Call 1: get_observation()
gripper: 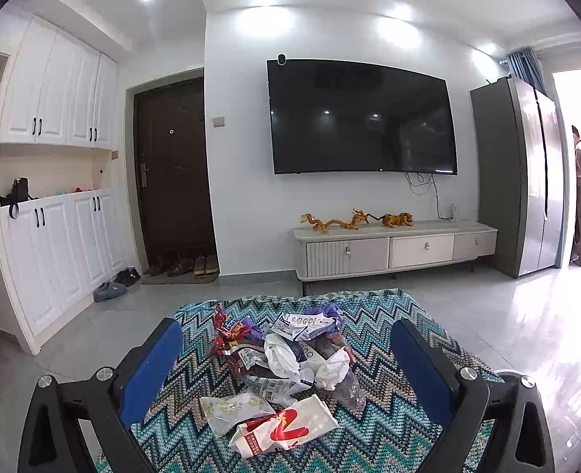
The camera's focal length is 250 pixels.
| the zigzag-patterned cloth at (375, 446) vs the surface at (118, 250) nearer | The zigzag-patterned cloth at (375, 446) |
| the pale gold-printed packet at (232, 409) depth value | 0.23 metres |
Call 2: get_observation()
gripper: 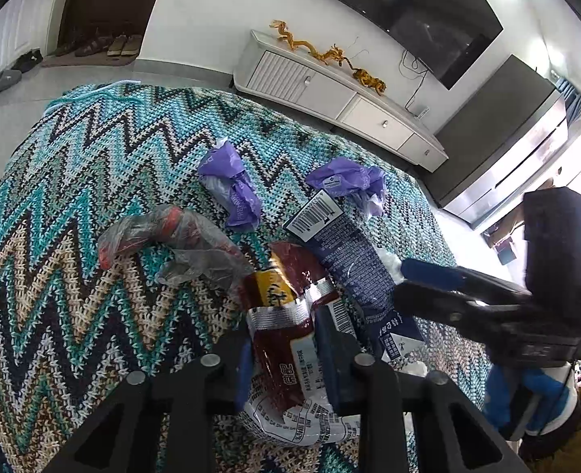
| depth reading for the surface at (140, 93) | 0.21 metres |
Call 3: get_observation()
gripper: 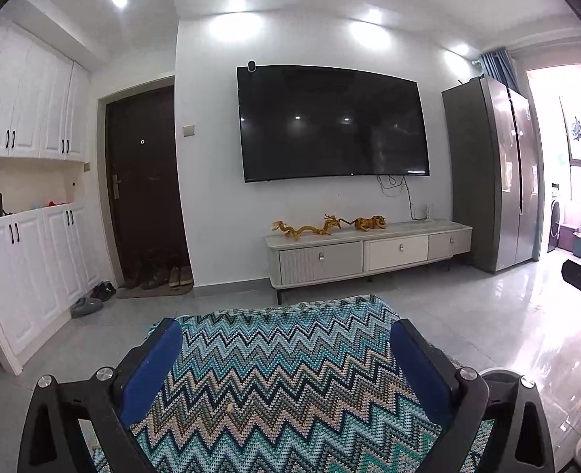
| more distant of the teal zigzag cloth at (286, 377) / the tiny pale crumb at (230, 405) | The teal zigzag cloth |
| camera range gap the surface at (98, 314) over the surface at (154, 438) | 1.26 metres |
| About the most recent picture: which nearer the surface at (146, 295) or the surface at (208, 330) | The surface at (208, 330) |
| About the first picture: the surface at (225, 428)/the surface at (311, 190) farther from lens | The surface at (311, 190) |
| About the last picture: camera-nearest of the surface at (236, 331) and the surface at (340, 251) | The surface at (236, 331) |
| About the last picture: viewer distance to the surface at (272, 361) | 0.41 metres |
